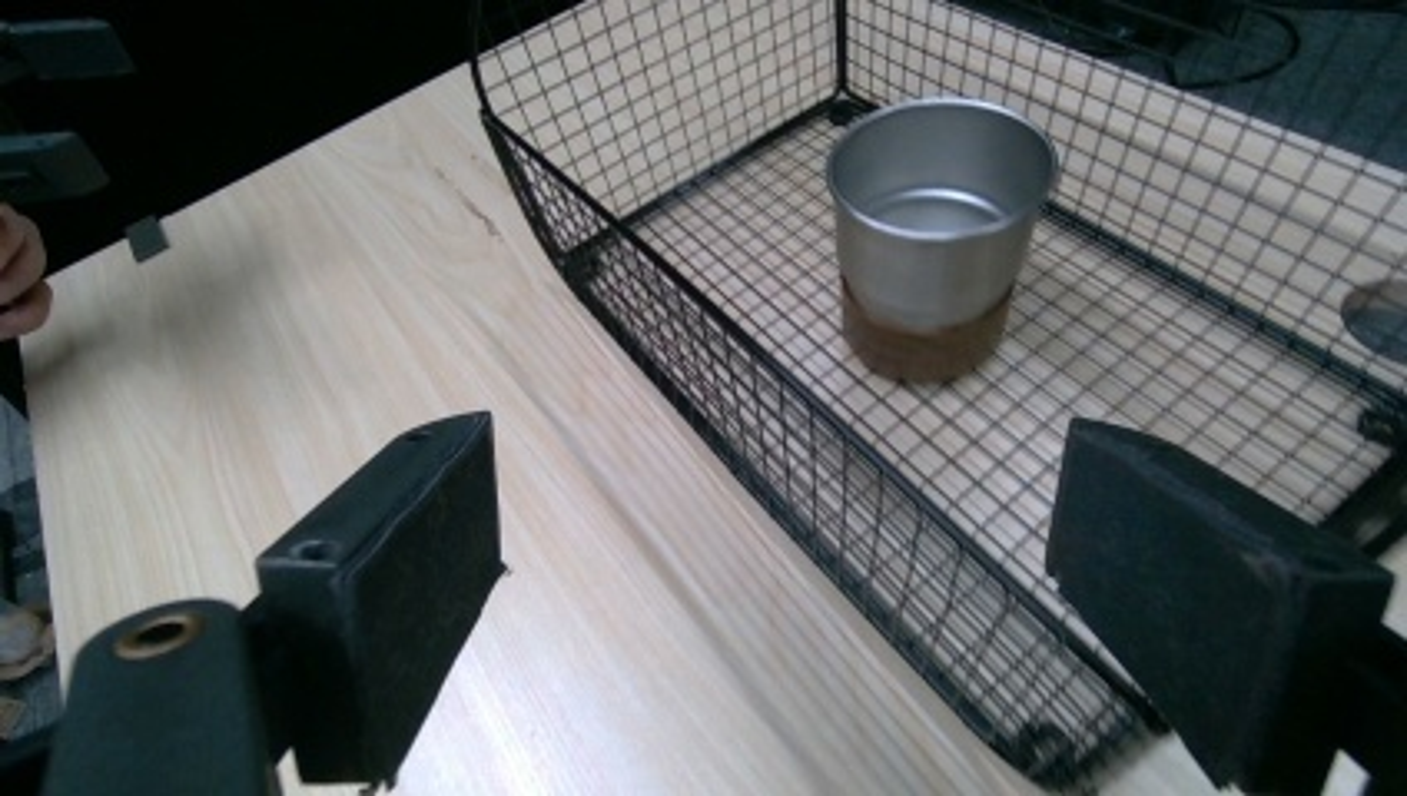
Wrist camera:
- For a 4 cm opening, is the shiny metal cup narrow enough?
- Nope
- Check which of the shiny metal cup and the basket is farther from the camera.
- The basket
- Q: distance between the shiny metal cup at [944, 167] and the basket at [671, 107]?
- 22.2 cm
